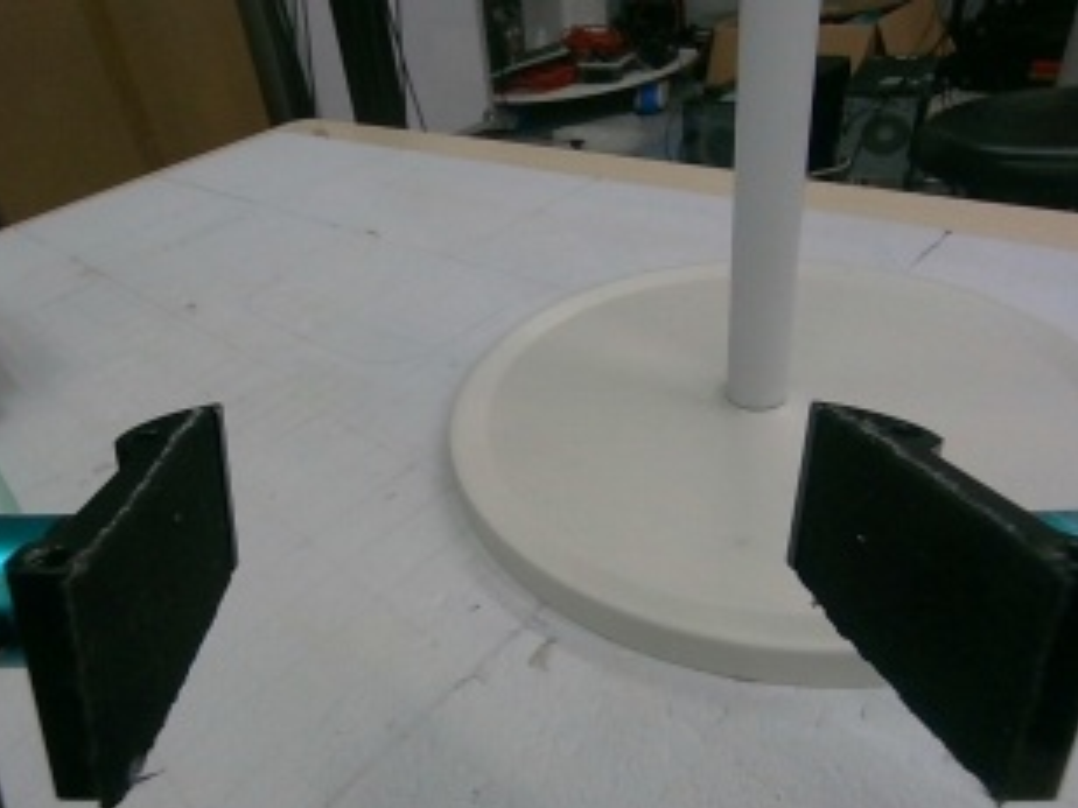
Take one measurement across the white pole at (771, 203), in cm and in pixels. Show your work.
True size ≈ 1.7 cm
Endpoints: (735, 200), (801, 206)
Apparent size = √((801 - 735)² + (206 - 200)²) = 66 px
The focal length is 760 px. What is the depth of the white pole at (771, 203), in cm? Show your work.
Distance from the camera = focal length · true size / apparent size = 760 · 1.7 / 66 = 19.6 cm
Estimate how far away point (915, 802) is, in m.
0.15
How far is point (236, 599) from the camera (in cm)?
23.2
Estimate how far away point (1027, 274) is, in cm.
30.0
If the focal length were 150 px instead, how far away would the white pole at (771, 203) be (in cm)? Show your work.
Distance from the camera = focal length · true size / apparent size = 150 · 1.7 / 66 = 3.9 cm
